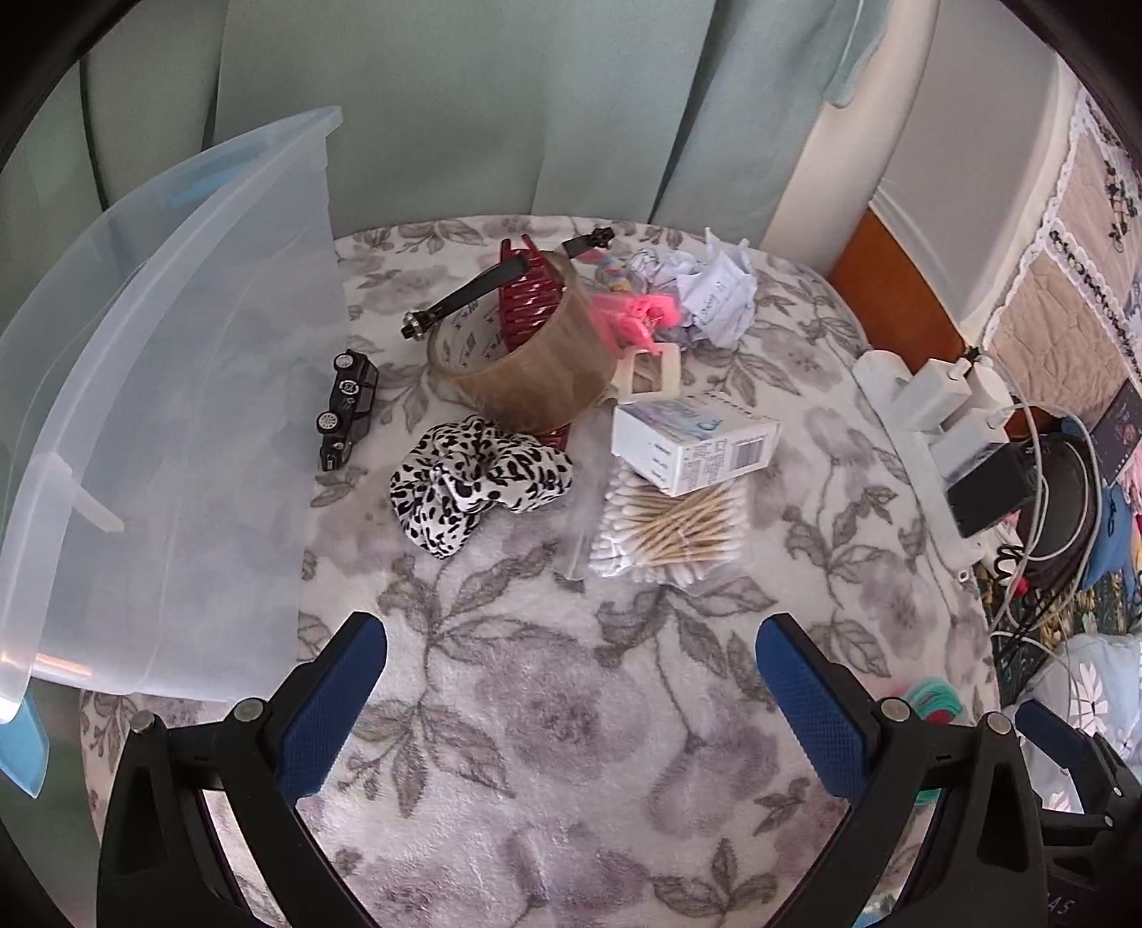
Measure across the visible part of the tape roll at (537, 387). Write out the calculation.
Real size ≈ 7.4 cm
Opposite edges: (464, 399), (593, 313)
Apparent size = √((593 - 464)² + (399 - 313)²) = 155 px
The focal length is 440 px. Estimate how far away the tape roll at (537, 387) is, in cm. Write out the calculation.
Depth = focal length × real size / apparent size = 440 × 7.4 / 155 = 21.0 cm
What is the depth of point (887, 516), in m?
0.236
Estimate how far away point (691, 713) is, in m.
0.175
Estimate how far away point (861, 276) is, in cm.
32.8
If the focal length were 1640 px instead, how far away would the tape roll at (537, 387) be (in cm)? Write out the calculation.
Depth = focal length × real size / apparent size = 1640 × 7.4 / 155 = 78.3 cm
